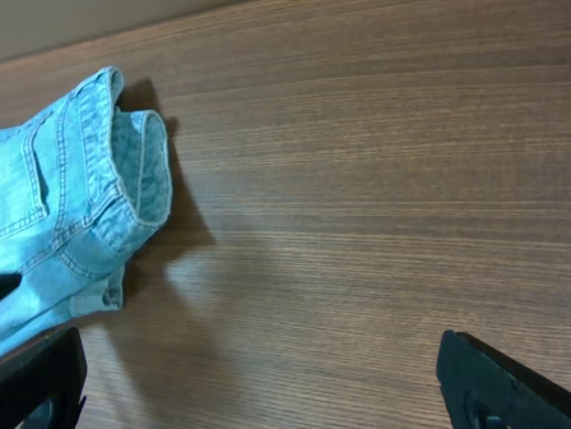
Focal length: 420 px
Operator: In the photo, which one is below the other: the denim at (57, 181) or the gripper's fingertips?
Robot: In the photo, the gripper's fingertips are below the denim at (57, 181).
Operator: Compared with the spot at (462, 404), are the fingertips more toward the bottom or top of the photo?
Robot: The fingertips are nearer the top of the photo than the spot at (462, 404).
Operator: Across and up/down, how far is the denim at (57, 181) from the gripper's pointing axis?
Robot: The gripper should go 18.4 centimetres left and 6.3 centimetres down.
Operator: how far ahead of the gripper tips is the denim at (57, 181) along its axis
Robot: The denim at (57, 181): 25.4 centimetres.
